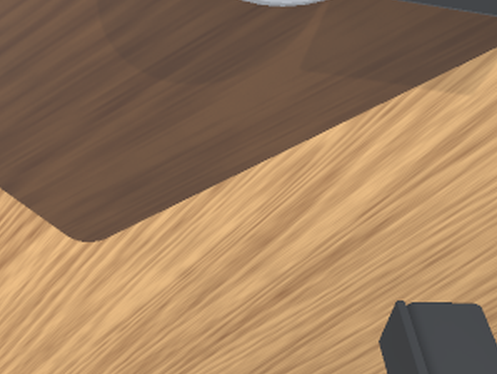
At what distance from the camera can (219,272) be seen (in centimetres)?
42.2

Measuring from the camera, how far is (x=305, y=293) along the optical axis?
1.475 feet

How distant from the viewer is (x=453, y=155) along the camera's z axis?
1.205 ft

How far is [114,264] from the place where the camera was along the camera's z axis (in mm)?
404

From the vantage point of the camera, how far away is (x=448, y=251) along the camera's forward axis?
0.432 m
